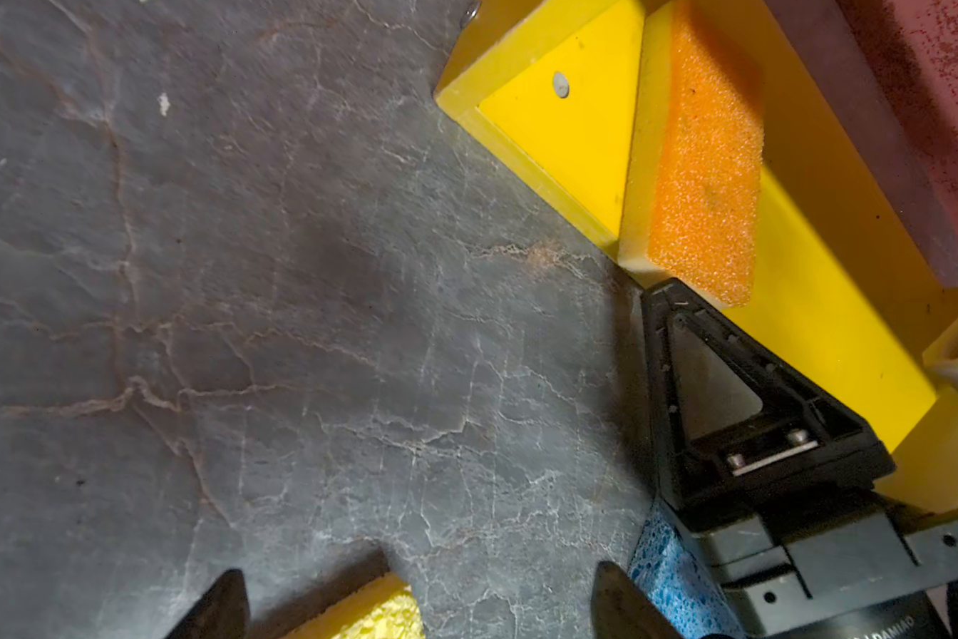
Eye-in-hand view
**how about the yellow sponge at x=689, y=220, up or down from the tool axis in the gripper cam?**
Up

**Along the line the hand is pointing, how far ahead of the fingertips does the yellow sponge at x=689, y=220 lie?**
0.136 meters

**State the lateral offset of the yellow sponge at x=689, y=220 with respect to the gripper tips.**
Right: 0.116 meters

